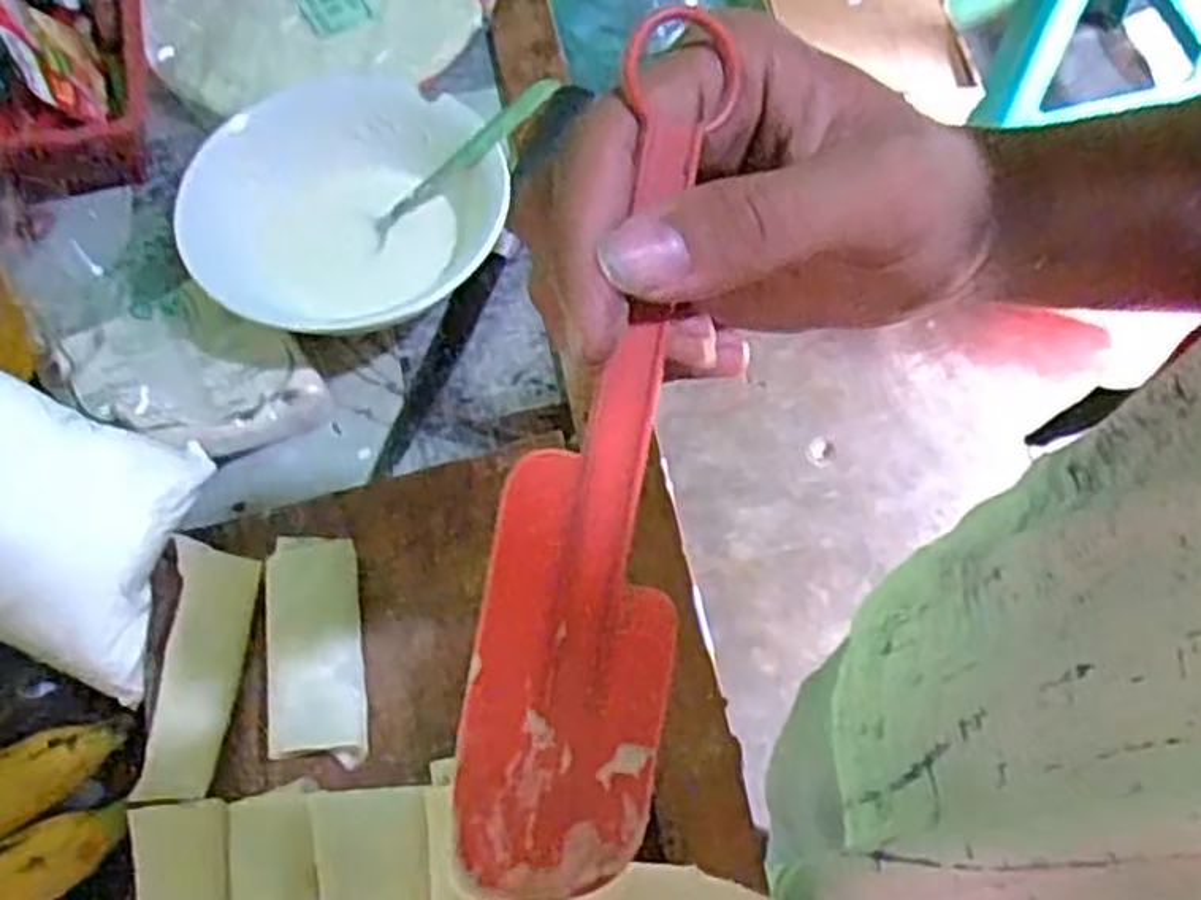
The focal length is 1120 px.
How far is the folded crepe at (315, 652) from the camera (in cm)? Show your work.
Opposite edges: (314, 537), (318, 752)
True size ≈ 8.8 cm
Size in the image = √((318 - 314)² + (752 - 537)²) = 215 px
Distance from the camera = focal length × true size / size in the image = 1120 × 8.8 / 215 = 45.8 cm
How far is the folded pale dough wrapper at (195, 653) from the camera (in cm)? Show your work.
Opposite edges: (218, 551), (176, 802)
True size ≈ 10.4 cm
Size in the image = √((218 - 176)² + (802 - 551)²) = 254 px
Distance from the camera = focal length × true size / size in the image = 1120 × 10.4 / 254 = 45.9 cm
